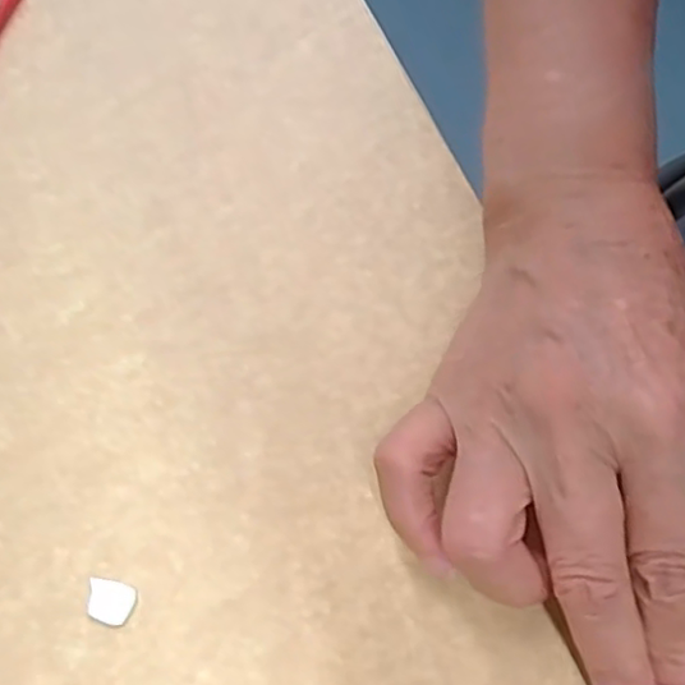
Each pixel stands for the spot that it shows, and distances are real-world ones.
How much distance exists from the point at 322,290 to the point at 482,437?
9.7cm

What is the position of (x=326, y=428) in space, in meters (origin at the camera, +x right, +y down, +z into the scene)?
(-0.006, 0.030, 0.272)

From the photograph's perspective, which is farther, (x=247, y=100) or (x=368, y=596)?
(x=247, y=100)

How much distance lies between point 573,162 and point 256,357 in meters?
0.122

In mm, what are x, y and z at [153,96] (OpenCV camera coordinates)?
(-78, -102, 330)

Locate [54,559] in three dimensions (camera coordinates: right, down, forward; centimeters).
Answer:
(-9.5, 7.1, 25.2)

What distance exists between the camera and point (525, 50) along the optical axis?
0.884ft

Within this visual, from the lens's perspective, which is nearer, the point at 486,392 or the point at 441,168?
the point at 486,392

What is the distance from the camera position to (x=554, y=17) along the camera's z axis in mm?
272

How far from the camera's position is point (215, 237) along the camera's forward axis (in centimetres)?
30.4

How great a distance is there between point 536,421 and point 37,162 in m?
0.223

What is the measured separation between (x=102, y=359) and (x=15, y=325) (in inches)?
1.43

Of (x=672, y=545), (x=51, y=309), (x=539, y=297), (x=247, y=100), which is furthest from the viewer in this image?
(x=247, y=100)

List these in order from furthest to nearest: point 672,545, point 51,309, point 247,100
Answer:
point 247,100
point 51,309
point 672,545

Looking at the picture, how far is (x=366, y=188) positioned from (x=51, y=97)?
5.50 inches

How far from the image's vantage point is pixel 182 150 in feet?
1.047

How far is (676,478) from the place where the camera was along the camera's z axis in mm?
208

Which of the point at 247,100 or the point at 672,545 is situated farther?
the point at 247,100

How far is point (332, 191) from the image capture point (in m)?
0.313

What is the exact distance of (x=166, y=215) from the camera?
1.009 ft

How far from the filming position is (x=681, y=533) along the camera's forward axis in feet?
0.690

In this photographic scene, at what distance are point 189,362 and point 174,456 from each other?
0.116 feet

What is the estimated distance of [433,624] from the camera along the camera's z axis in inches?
9.64
